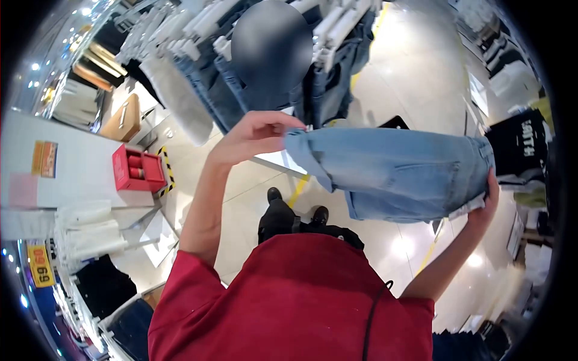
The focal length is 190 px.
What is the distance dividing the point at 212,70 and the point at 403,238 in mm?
1722

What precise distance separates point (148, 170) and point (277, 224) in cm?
153.8

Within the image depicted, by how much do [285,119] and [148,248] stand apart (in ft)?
7.536

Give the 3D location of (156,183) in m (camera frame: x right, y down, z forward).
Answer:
(-1.246, -0.013, 1.592)

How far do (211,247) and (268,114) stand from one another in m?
0.255

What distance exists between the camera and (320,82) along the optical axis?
265 millimetres

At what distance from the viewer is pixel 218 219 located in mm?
333

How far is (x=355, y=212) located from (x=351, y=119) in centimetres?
112.7

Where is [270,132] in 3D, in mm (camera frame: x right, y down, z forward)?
(-13, -82, 282)

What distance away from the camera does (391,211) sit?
386 millimetres

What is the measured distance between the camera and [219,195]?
31.6cm

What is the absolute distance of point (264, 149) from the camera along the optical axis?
244 mm

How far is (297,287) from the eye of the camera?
0.273 meters

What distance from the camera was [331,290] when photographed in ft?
0.881

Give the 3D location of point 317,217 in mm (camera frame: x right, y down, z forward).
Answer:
(294, 249, 1374)

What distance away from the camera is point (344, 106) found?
0.551 m

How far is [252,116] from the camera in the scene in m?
0.243
